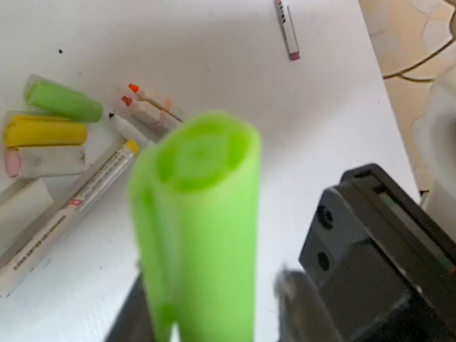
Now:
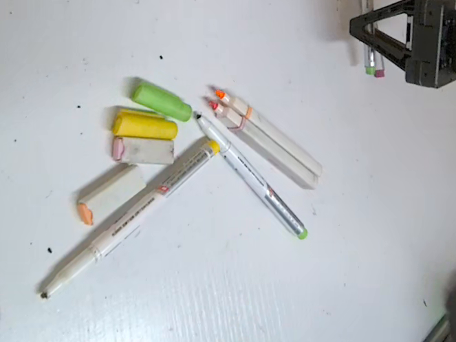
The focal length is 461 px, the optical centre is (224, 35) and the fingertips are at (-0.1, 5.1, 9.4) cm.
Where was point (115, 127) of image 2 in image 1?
[8, 137]
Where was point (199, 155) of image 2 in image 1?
[117, 158]
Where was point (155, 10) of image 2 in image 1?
out of view
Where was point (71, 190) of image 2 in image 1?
out of view
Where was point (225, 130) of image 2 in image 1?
[143, 127]
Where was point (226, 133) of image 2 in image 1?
[145, 130]
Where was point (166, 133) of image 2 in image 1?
[73, 136]
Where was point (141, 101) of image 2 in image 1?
[38, 103]
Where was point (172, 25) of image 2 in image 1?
[71, 14]
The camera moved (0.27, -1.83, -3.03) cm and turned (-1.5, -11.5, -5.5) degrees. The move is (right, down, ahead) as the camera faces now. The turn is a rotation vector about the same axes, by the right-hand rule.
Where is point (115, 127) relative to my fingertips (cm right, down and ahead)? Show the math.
In image 1: (8, 137)
Lens distortion: small
Corrected for the turn = (8, 137) rotated by (1.5, 11.5, 5.5) degrees = (106, 102)
Disparity in y = 102 - 127 = -25 px
Pixels from centre = 102 - 35 = 67 px
Depth = (focal length * move down - pixels from centre * move ahead) / disparity = (461 * (-1.83) - 67 * (-3.03)) / (-25) = (-843.63 - (-203.01)) / (-25) = -640.62 / (-25) = 25.6 cm
Right of the camera ≈ -6.0 cm
Down from the camera ≈ 4.8 cm
Offset = (right, down, depth) - fingertips = (-6.0, 4.8, 25.6) - (-0.1, 5.1, 9.4) = (-5.9, -0.3, 16.2) cm
Between the fingers? no
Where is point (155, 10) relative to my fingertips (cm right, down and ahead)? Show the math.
In image 1: out of view, so can't triangulate
Depth ≈ 30.6 cm
Right of the camera ≈ -4.6 cm
Down from the camera ≈ -1.5 cm
Offset = (right, down, depth) - fingertips = (-4.6, -1.5, 30.6) - (-0.1, 5.1, 9.4) = (-4.5, -6.6, 21.2) cm
Between the fingers? no
